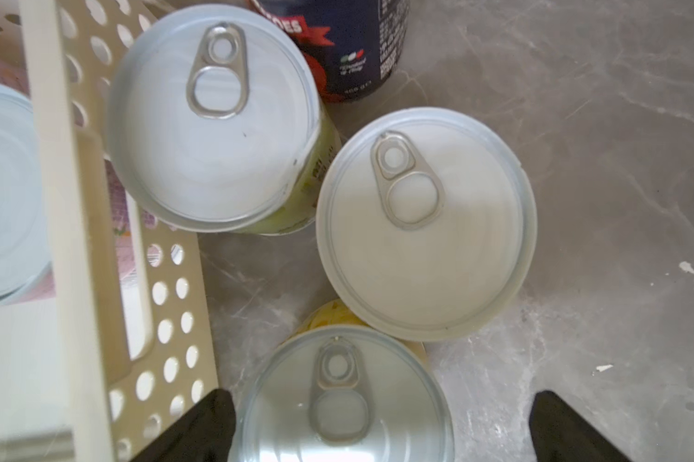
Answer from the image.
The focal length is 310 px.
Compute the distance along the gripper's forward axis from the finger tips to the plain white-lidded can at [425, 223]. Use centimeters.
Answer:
Still 4 centimeters.
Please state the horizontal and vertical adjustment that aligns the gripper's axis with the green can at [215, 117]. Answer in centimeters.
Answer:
Aligning the claw with the green can at [215, 117] in gripper coordinates takes 6 centimeters left and 7 centimeters up.
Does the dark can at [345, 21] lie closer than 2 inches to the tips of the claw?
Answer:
No
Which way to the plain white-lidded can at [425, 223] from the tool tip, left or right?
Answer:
From what I can see, right.
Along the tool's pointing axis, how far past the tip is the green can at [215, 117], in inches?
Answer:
I'd say 2 inches.
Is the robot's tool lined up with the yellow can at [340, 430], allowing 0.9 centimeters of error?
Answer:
No
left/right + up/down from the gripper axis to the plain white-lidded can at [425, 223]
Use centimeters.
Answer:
It's 2 centimeters right and 4 centimeters up in the gripper's frame.
